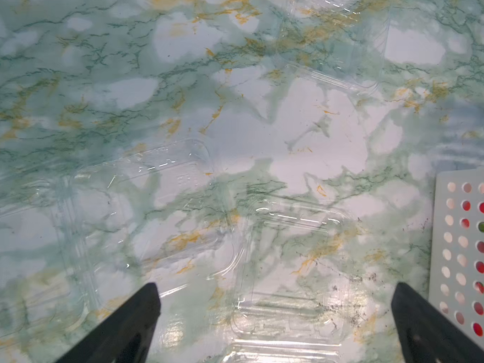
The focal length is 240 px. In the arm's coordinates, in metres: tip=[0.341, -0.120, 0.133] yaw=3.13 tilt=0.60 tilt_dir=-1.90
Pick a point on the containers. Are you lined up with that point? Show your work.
Containers: at (287, 255)
Where the gripper would land, going straight down: (243, 235)
Offset right in the image ≈ 0.040 m
Offset up in the image ≈ -0.019 m
Image right, in the arm's axes = (cos(yaw), sin(yaw)) = (cos(3.13), sin(3.13)) = (-1.000, 0.012)
Image up, in the arm's axes = (-sin(yaw), cos(yaw)) = (-0.012, -1.000)
Move = offset right × image right + offset up × image up = 0.040 × (-1.000, 0.012) + (-0.019) × (-0.012, -1.000) = (-0.040, 0.019) m
Target = tip + move = (0.341, -0.120) + (-0.040, 0.019) = (0.301, -0.101) m
Distance to move = √((-0.040)² + 0.019²) = 0.044 m
Lined up (within 0.02 m)? 0.044 ≥ 0.02, so no
